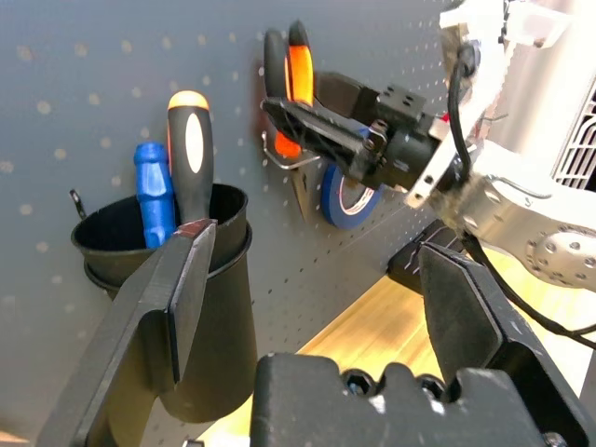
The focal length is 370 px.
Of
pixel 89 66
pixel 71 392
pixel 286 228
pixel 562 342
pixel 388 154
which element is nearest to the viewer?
pixel 71 392

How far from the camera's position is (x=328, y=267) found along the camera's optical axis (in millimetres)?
430

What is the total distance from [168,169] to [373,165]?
0.454 feet

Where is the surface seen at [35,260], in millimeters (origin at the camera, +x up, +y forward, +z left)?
(-19, 205, 146)

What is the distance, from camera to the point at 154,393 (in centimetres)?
8.4

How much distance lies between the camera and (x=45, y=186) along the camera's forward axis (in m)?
0.20

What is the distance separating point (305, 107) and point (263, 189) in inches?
3.38

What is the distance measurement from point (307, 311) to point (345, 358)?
0.10 m

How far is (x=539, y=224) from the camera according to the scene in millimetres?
226

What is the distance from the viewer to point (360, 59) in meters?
0.36

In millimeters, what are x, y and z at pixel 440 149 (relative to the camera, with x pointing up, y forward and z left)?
(51, 237, -96)

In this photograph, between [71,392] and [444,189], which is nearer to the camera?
[71,392]

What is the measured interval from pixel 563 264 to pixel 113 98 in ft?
0.97

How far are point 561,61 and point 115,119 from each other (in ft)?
2.52

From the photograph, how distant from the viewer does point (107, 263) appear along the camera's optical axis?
0.550 feet

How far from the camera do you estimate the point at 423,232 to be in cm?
63.6

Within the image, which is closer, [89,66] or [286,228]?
[89,66]

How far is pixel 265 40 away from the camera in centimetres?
25.7

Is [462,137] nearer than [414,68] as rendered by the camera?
Yes

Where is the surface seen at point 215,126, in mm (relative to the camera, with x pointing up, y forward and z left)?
(73, 262, 56)

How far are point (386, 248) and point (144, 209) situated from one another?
1.284 ft

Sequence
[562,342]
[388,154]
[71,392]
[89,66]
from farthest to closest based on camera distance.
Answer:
1. [562,342]
2. [388,154]
3. [89,66]
4. [71,392]

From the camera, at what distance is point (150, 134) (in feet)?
0.76
